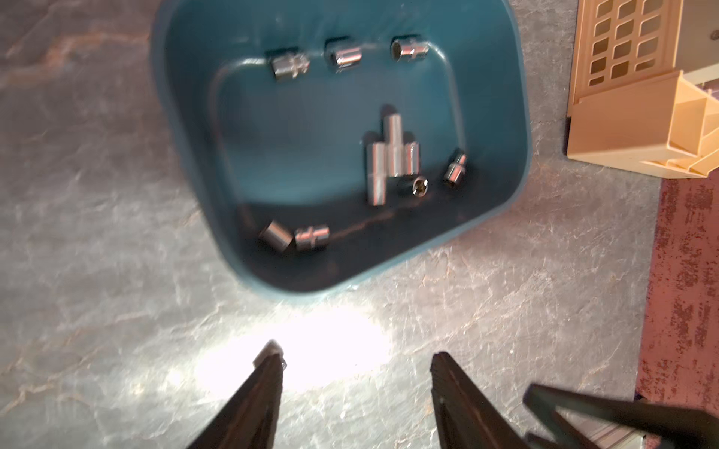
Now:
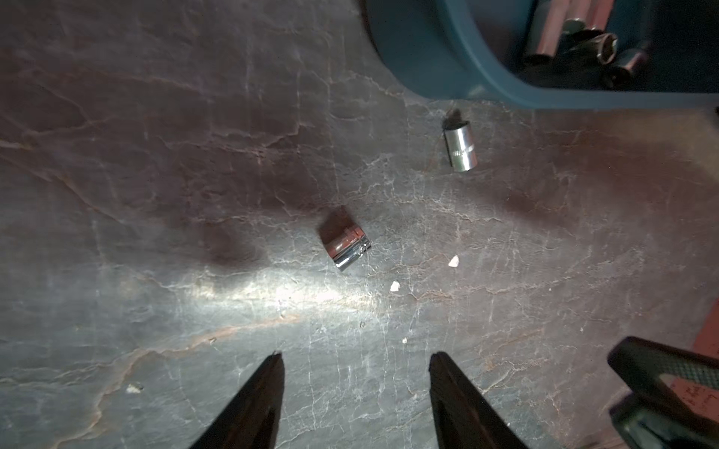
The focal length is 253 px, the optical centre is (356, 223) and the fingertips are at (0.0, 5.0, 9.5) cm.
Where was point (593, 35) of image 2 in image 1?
[412, 178]
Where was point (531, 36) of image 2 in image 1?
[369, 194]
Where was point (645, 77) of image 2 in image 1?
[474, 174]
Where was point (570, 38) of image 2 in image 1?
[401, 181]
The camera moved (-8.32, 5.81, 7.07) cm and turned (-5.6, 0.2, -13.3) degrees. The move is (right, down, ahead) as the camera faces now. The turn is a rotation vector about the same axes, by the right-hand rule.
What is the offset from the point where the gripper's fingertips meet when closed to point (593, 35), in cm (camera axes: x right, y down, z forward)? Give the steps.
Match in image 1: (412, 178)
Lens distortion: small
With the camera's turn undone = (412, 178) rotated by (5.6, -0.2, 13.3) degrees = (424, 167)
Shift in x = 424 - 593 = -169 px
Pixels from centre = 424 - 356 = 68 px
Depth = (focal length * move right - pixels from centre * move ahead) / shift = (253 * (-8.32) - 68 * 7.07) / (-169) = (-2104.96 - 480.76) / (-169) = -2585.72 / (-169) = 15.3 cm
Right of the camera ~ 14.4 cm
Down from the camera ~ -10.7 cm
From the fingertips = (right, down, depth) - fingertips = (14.4, -10.7, 15.3) - (0.0, 5.0, 9.5) = (14.4, -15.7, 5.8) cm
Would closing now pinch that exact spot? no
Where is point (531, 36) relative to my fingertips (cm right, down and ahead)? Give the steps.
Match in image 1: (369, 194)
Lens distortion: small
With the camera's turn undone = (369, 194) rotated by (5.6, -0.2, 13.3) degrees = (378, 173)
Shift in x = 378 - 531 = -153 px
Pixels from centre = 378 - 356 = 22 px
Depth = (focal length * move right - pixels from centre * move ahead) / shift = (253 * (-8.32) - 22 * 7.07) / (-153) = (-2104.96 - 155.54) / (-153) = -2260.5 / (-153) = 14.8 cm
Right of the camera ~ 10.3 cm
Down from the camera ~ -10.3 cm
From the fingertips = (right, down, depth) - fingertips = (10.3, -10.3, 14.8) - (0.0, 5.0, 9.5) = (10.3, -15.3, 5.3) cm
Would closing now pinch that exact spot? no
